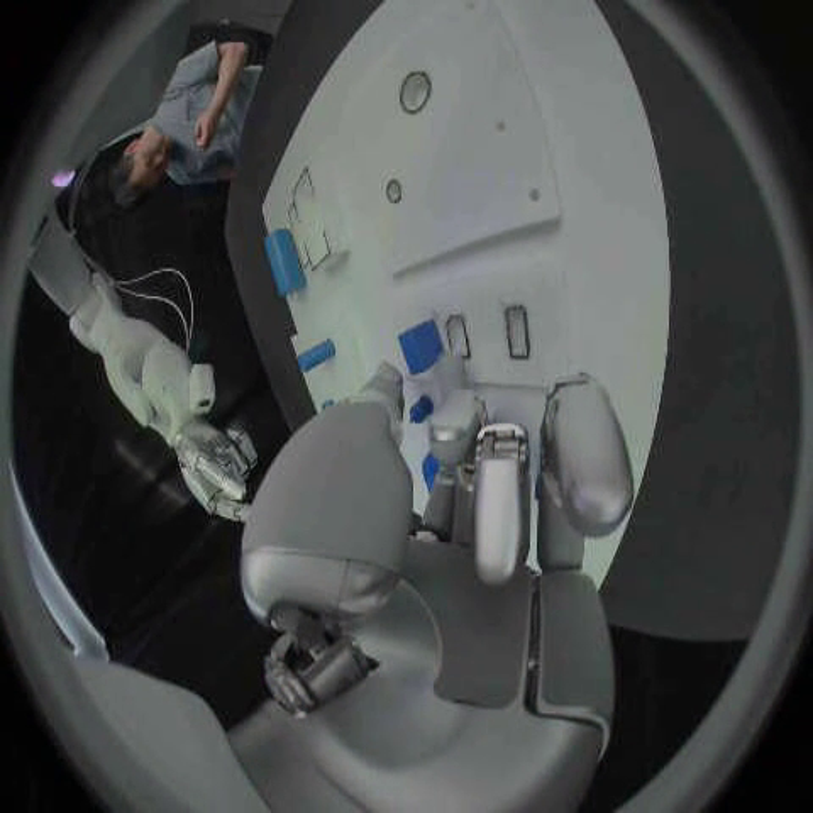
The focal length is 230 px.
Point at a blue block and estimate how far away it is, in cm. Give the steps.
Location: (280, 249)
Endpoints: (275, 230), (293, 290)
Apparent span = √((293 − 275)² + (290 − 230)²) = 63 px
Actual span ≈ 6.1 cm
Distance from the camera = focal length × actual span ÷ apparent span = 230 × 6.1 ÷ 63 = 22.3 cm
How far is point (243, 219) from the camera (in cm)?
31.2
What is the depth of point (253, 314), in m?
0.432
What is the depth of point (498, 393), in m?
0.145
